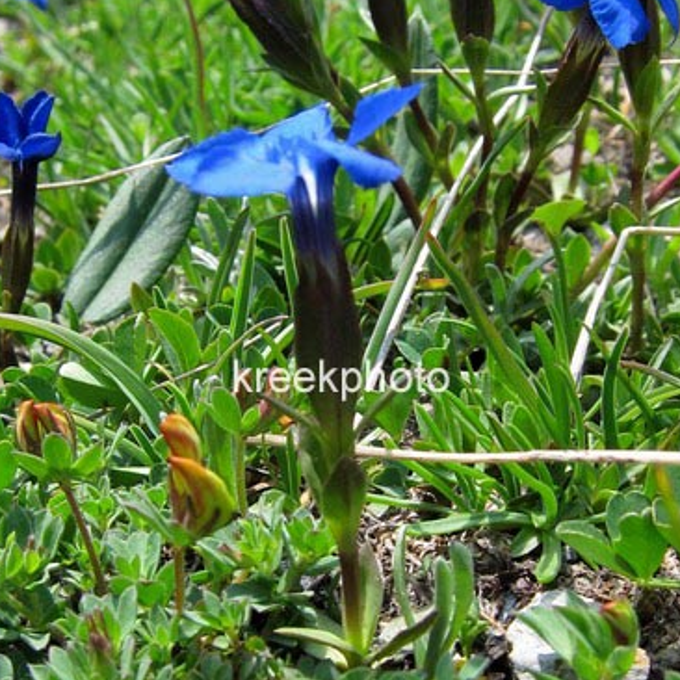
Length of the blue gentian flower seen at (314, 292) (centimetres)?
5.8
